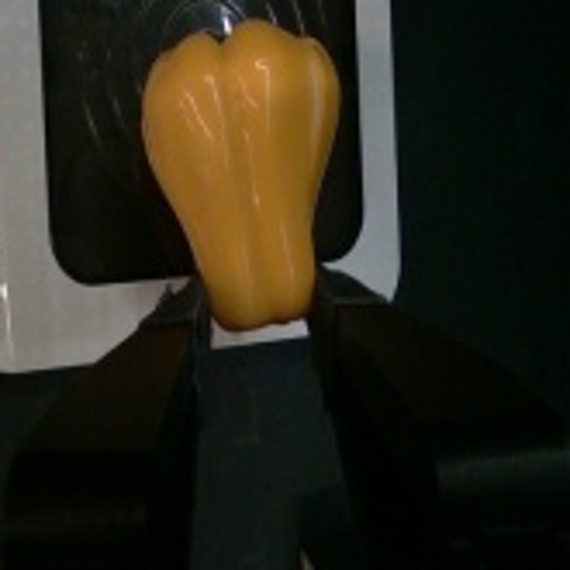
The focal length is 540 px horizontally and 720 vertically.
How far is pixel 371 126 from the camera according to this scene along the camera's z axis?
20.5 centimetres

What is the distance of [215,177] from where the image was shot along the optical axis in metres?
0.12

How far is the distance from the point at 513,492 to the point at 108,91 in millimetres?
149

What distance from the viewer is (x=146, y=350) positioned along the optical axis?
10.0cm

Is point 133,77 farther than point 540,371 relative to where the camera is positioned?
No

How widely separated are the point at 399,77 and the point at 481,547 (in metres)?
0.17

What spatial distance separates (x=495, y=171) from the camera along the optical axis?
0.24 meters

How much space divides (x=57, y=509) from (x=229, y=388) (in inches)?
5.99

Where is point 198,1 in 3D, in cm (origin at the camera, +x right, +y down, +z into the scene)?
(-3.0, -7.3, 17.9)

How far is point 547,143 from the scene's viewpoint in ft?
0.83

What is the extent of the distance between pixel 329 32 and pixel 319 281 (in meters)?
0.09

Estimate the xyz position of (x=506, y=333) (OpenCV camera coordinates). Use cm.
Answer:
(9.7, 1.6, 25.1)

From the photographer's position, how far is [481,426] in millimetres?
78

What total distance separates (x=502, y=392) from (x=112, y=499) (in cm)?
5.8

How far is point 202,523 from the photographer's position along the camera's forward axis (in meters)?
0.22

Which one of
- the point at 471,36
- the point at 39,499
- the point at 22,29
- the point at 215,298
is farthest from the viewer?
the point at 471,36

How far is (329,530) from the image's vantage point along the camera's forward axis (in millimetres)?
237

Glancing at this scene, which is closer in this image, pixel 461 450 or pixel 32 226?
pixel 461 450

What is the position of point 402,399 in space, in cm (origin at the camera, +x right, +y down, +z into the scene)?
(1.8, 1.3, 8.6)

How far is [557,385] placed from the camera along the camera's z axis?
0.858ft

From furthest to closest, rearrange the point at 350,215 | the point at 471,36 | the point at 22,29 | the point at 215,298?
1. the point at 471,36
2. the point at 350,215
3. the point at 22,29
4. the point at 215,298

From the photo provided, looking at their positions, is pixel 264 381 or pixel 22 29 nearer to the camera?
pixel 22 29
